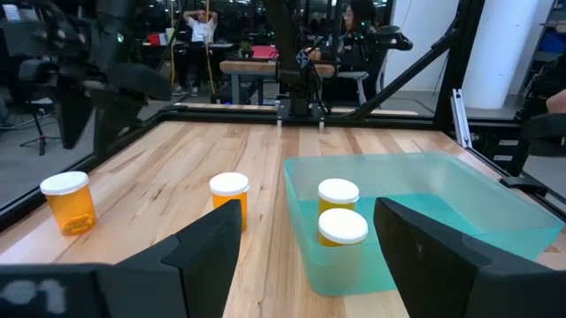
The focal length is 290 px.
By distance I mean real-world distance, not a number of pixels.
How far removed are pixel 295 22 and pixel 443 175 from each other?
1.343ft

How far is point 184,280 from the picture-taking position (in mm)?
61

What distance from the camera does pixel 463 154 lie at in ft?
2.015

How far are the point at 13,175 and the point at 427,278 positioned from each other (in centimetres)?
295.7

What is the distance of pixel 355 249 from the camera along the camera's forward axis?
245 mm

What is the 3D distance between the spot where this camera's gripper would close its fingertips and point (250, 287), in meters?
0.215

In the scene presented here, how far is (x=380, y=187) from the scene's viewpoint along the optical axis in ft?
1.448

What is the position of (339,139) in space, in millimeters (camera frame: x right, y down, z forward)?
(127, -54, 677)

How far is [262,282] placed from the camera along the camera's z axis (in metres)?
0.295

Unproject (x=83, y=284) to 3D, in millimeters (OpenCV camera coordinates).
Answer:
(-25, 15, 35)

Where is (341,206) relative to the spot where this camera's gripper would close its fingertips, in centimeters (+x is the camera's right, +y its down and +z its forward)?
(5.2, 3.0, 20.7)

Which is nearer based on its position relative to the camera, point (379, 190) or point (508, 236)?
point (508, 236)

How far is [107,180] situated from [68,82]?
194 mm

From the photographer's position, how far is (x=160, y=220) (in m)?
0.383

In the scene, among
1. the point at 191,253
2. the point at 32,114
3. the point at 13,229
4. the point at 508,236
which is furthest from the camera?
the point at 32,114

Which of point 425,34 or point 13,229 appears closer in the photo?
point 13,229

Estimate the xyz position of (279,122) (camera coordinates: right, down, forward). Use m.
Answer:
(-0.014, -0.102, 0.739)

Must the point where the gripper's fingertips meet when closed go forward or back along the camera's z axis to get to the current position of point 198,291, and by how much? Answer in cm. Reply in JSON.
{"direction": "back", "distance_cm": 4.1}

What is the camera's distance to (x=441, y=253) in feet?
0.218

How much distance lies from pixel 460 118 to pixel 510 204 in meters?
0.402

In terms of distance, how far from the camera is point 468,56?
0.667 m

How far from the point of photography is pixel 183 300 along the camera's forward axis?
2.40 inches

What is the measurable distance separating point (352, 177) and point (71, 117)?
1.229 ft

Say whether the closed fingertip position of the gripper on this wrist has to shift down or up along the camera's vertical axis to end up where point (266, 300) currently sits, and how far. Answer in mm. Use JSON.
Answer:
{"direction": "down", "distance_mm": 115}

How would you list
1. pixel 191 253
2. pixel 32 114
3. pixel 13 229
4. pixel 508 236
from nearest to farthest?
pixel 191 253 → pixel 508 236 → pixel 13 229 → pixel 32 114

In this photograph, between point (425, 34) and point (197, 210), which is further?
point (425, 34)

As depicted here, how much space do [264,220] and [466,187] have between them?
0.934 ft
